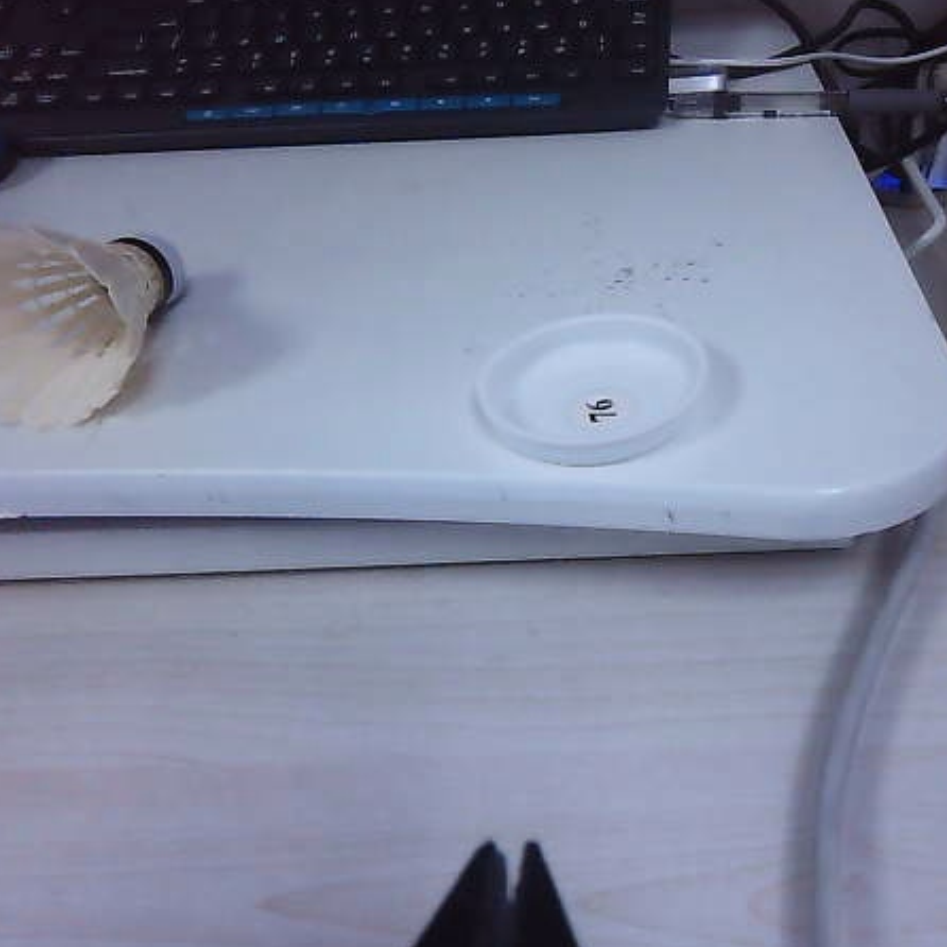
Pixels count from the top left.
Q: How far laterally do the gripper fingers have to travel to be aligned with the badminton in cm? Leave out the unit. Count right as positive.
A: -17.0
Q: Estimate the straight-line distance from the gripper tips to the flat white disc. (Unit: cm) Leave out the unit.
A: 20.2
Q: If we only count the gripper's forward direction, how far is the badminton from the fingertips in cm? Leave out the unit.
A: 21.2
